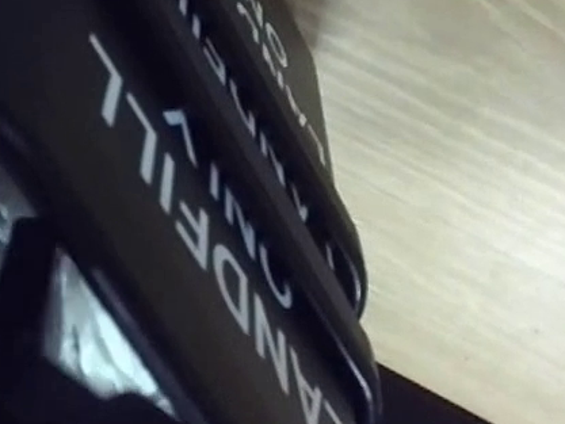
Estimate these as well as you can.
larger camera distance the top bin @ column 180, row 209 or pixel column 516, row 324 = pixel column 516, row 324
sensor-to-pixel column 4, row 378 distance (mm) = 108
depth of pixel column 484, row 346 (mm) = 507
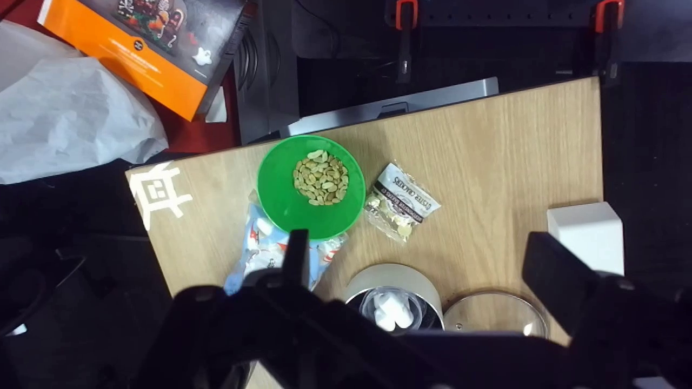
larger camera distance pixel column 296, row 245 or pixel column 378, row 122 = pixel column 378, row 122
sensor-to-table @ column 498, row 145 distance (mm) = 568
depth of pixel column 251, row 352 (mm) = 114
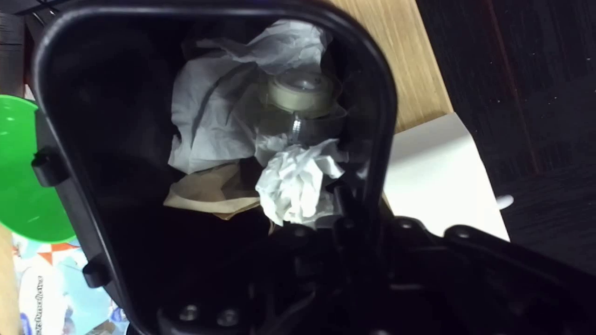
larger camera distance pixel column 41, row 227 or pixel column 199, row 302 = pixel column 41, row 227
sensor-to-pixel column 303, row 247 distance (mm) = 113
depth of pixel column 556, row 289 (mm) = 95
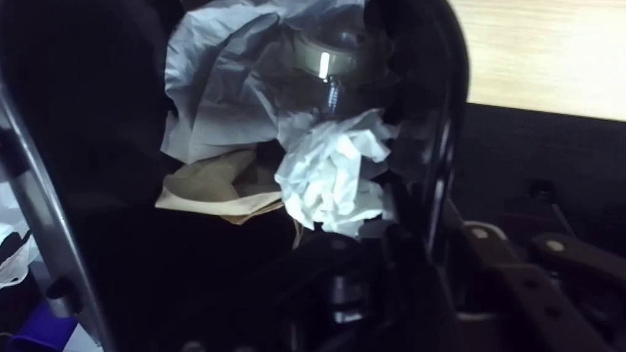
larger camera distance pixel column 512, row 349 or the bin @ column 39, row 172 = bin @ column 39, row 172
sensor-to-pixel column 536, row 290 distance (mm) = 94
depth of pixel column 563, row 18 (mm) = 402
